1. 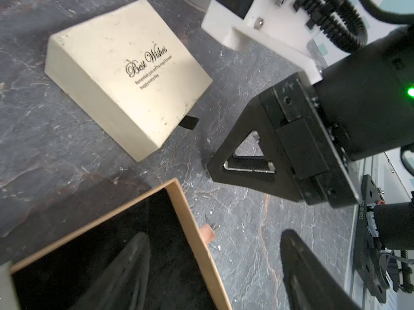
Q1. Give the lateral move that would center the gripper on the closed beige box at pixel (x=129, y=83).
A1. 2.0 inches left

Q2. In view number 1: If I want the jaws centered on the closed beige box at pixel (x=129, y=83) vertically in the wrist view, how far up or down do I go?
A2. 2.0 inches up

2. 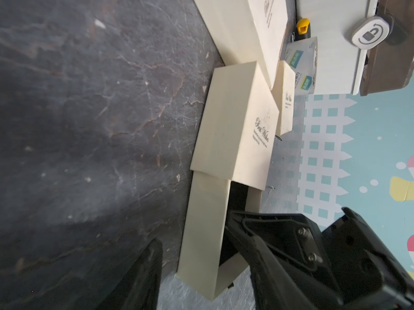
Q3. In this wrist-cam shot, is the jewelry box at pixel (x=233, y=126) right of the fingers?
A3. Yes

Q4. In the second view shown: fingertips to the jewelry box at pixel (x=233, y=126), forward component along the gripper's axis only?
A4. About 2.1 inches

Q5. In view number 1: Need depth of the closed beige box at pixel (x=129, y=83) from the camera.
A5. About 5.1 inches

